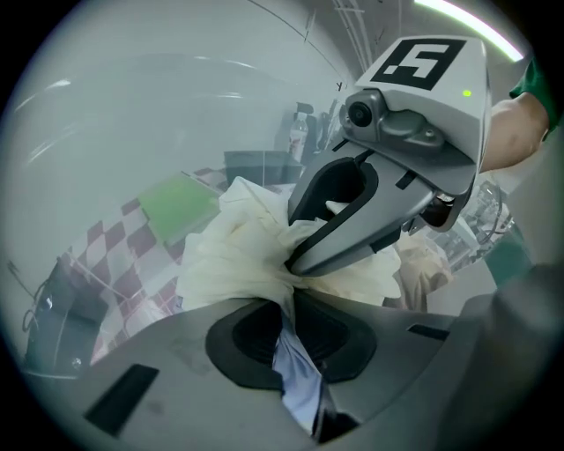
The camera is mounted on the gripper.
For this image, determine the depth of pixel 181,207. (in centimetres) Its depth is about 26.9 cm.
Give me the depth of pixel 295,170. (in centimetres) Looks like 42.4 cm.
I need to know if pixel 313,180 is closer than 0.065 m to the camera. No
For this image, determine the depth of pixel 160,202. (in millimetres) 268 mm, roughly.
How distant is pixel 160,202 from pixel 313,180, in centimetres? Roughly 37.6 cm.
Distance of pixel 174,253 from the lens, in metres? Looks like 0.206 m.
